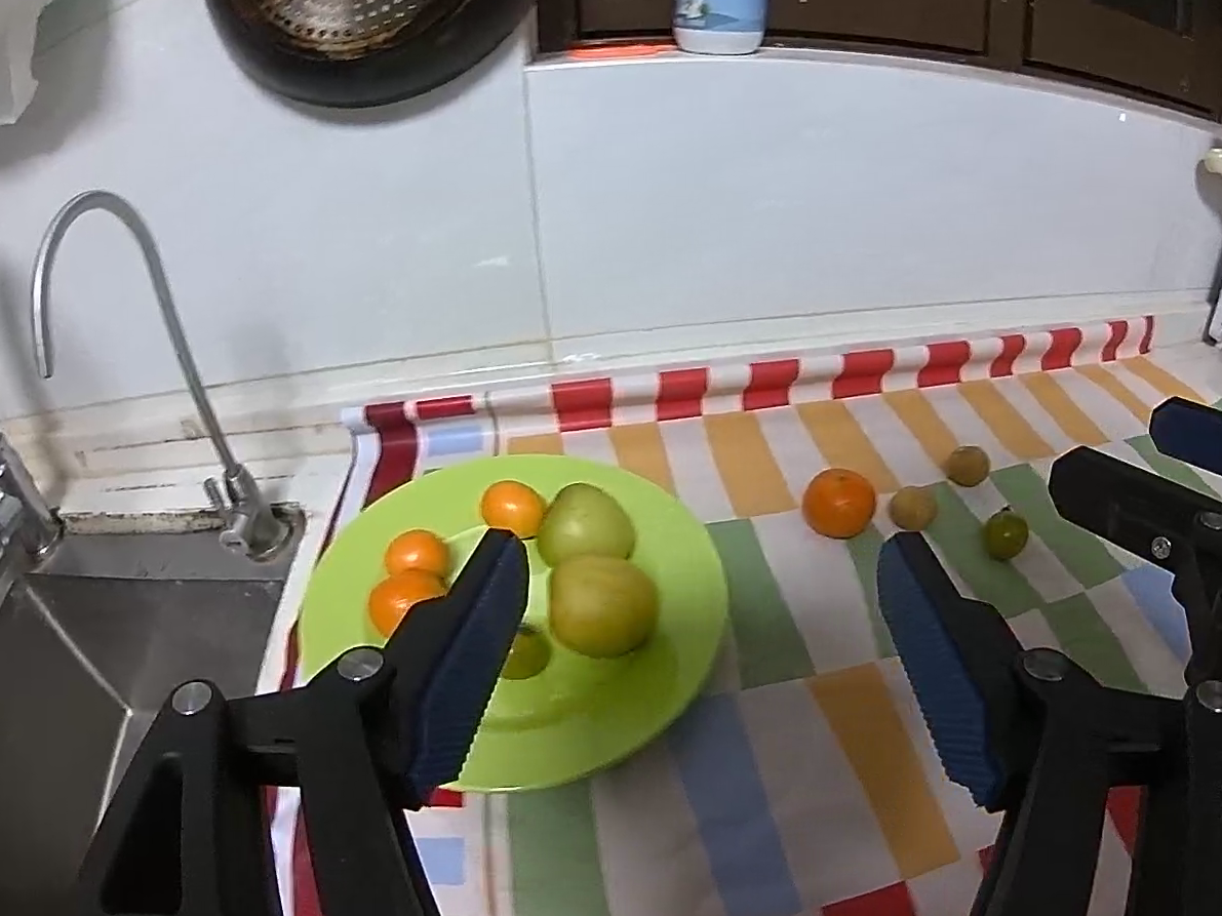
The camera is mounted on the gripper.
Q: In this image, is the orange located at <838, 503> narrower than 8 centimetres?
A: Yes.
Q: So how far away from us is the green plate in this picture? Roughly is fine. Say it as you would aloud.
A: Twenty-three centimetres.
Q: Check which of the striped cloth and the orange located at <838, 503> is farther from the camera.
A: The orange.
